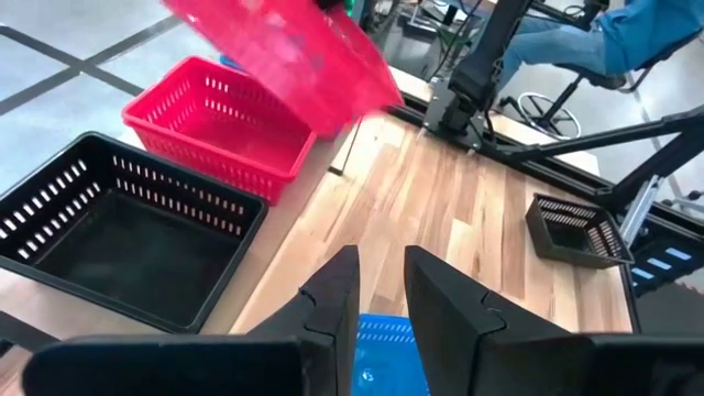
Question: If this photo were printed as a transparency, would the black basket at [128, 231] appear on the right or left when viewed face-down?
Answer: right

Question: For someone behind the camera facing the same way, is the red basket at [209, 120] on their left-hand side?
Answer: yes

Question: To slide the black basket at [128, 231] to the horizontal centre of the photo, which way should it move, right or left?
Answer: right

